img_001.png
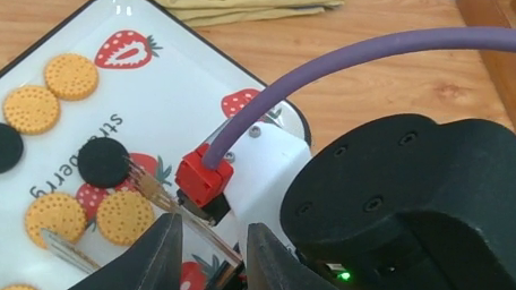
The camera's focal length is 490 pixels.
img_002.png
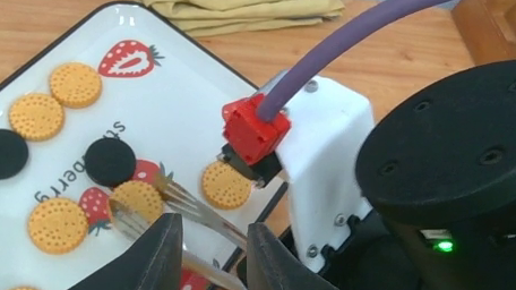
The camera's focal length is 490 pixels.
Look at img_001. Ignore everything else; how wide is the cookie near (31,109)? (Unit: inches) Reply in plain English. The cookie near (31,109) is approximately 1.9in in width.
